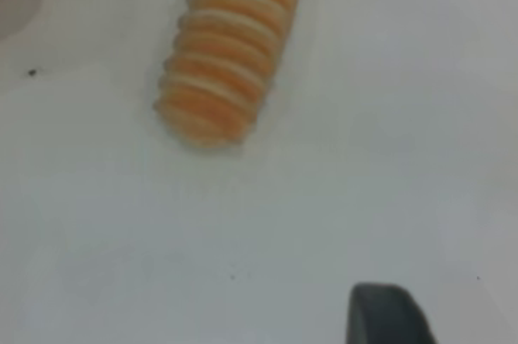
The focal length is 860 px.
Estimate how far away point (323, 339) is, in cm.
46.2
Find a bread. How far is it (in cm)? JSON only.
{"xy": [230, 33], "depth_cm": 49.6}
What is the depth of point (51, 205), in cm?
50.4
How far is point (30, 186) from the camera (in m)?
0.51
